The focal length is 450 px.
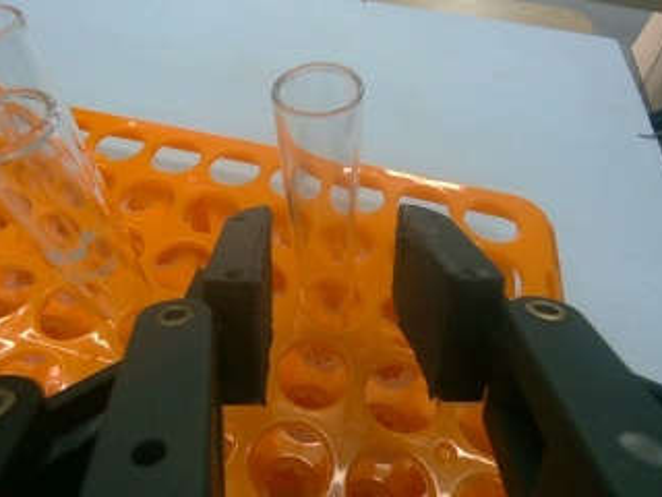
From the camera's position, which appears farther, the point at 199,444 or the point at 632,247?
the point at 632,247

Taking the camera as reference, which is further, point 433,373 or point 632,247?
point 632,247

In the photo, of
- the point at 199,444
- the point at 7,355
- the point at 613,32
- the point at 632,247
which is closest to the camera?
the point at 199,444

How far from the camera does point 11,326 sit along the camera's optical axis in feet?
0.368

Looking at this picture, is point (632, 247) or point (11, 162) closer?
point (11, 162)

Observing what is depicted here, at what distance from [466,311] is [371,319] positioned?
0.160 feet

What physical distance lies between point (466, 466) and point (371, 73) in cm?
25.6

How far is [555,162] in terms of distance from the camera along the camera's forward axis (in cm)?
25.4

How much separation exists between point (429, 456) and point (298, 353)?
3.9 centimetres

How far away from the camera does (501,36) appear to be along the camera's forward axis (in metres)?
0.345

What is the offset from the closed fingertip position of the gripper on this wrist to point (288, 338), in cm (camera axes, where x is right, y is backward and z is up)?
(-1.3, -0.6, -1.7)

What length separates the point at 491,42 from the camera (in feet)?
1.108

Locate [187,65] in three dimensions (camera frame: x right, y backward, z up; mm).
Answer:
(-94, -287, 120)

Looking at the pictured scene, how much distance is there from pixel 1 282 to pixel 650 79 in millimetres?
1920

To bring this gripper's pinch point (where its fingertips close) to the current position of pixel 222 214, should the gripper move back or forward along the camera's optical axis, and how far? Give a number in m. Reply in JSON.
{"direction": "forward", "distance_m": 0.036}

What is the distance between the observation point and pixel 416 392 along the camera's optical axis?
0.115 metres

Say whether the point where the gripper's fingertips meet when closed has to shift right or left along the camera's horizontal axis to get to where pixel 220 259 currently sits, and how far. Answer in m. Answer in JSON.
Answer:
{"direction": "left", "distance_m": 0.021}

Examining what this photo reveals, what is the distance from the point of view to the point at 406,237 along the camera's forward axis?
0.318 feet

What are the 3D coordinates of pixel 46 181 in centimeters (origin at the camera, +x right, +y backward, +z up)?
(-4.3, -6.4, 1.0)

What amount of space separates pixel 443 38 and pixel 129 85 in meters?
0.224

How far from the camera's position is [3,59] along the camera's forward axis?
7.9 cm

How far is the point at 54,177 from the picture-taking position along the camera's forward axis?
0.065 meters

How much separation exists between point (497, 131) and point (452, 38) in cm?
11.1

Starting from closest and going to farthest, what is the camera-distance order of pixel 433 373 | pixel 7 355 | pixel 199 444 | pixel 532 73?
1. pixel 199 444
2. pixel 433 373
3. pixel 7 355
4. pixel 532 73

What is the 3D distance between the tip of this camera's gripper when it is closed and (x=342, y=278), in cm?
0.6

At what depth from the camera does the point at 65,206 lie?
0.070 meters

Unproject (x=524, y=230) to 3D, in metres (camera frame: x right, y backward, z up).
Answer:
(0.063, -0.151, 0.006)
